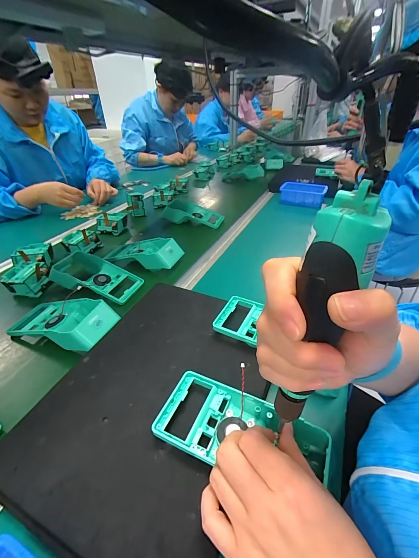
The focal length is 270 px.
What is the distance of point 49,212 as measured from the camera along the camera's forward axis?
0.905m

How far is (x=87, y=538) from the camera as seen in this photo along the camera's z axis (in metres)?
0.225

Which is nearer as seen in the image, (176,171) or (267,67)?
(176,171)

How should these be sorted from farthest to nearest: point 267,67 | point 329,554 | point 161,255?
point 267,67
point 161,255
point 329,554

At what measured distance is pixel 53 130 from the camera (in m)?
0.974

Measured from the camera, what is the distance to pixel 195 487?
9.90 inches

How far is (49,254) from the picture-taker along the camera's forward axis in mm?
642

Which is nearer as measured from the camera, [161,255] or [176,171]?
[161,255]

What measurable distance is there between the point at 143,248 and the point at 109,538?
1.722 feet

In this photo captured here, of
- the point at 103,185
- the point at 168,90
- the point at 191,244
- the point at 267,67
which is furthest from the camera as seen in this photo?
the point at 267,67

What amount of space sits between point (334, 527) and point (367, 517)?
0.061m

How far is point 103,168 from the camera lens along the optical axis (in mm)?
1074

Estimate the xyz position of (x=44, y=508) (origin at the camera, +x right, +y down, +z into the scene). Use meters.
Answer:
(-0.146, 0.203, 0.236)

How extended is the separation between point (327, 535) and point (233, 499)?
0.062 m

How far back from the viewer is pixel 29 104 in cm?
79.0

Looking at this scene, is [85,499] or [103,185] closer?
[85,499]

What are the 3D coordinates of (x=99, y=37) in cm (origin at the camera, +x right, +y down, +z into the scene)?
(-23.1, -50.5, 55.9)

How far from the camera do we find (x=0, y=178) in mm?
871

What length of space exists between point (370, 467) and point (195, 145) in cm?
173.8

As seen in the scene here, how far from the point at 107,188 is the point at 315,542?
101.5 cm

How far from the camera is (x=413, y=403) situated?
23.9 cm

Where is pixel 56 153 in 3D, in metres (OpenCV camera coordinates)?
(-0.563, -0.462, 0.985)

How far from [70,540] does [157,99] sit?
160.2 centimetres
